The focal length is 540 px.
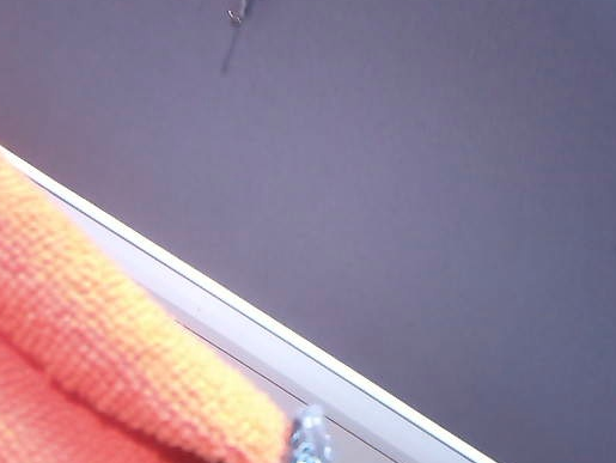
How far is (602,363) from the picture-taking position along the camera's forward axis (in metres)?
0.375

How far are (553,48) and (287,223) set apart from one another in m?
0.205

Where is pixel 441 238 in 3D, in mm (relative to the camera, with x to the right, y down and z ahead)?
(91, 5, 366)

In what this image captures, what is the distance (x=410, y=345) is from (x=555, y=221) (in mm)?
145

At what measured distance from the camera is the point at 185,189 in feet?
1.346

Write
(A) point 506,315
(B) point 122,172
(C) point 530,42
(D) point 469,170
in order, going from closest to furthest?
1. (C) point 530,42
2. (D) point 469,170
3. (A) point 506,315
4. (B) point 122,172

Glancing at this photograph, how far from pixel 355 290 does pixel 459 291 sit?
0.076 meters

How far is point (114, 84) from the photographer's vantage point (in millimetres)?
385

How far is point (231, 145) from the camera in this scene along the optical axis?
1.248 ft

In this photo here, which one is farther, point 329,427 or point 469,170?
point 329,427

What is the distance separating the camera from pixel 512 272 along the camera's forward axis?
0.362 m

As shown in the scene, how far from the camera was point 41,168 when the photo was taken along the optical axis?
0.443m

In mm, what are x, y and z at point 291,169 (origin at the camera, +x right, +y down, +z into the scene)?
(-12, -43, 375)

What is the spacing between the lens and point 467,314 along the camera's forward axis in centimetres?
38.8

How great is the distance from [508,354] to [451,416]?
0.266 ft

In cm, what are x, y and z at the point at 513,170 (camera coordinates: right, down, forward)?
(12.7, -3.8, 32.9)

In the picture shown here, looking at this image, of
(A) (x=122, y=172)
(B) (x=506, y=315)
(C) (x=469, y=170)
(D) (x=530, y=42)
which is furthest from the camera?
(A) (x=122, y=172)

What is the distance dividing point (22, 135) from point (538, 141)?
1.237 feet

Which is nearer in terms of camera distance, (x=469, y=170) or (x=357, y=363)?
(x=469, y=170)

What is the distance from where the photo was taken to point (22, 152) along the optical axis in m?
0.441

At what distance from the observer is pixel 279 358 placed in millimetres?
442

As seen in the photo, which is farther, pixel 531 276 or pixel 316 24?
pixel 531 276

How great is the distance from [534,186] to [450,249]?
6.9 cm
